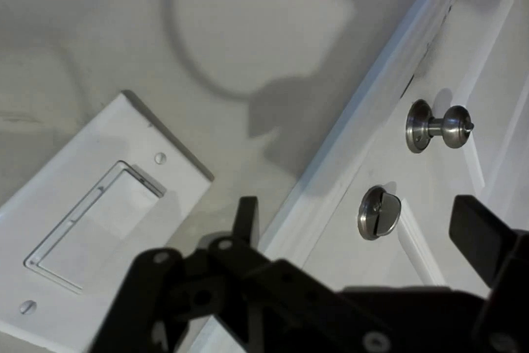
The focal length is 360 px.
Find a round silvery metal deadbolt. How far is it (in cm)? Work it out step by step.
Location: (387, 214)
Endpoints: (369, 240), (386, 191)
Size in pixels = √((386 - 369)² + (240 - 191)²) = 52 px
Actual size ≈ 5.9 cm
Depth = focal length · actual size / size in pixels = 360 · 5.9 / 52 = 40.8 cm
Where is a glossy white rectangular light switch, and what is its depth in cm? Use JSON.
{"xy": [97, 226], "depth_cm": 18.9}
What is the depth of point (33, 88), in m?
0.17
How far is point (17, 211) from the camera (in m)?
0.17
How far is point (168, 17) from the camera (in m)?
0.21
